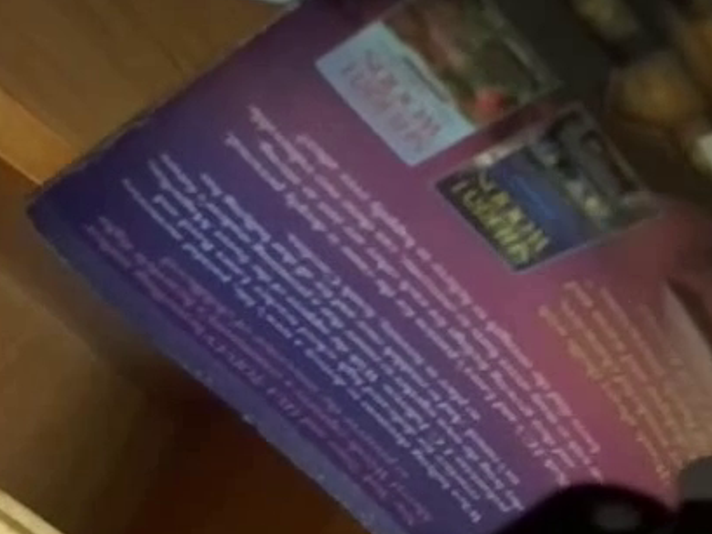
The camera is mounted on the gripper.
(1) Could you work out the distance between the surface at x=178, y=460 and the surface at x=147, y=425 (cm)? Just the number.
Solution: 1.7
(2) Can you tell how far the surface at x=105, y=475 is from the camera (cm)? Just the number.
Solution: 44.4
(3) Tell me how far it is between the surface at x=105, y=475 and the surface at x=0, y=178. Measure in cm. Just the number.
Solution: 10.6
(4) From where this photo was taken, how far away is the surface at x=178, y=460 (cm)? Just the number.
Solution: 45.6
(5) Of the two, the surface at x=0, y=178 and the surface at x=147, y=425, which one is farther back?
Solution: surface at x=147, y=425
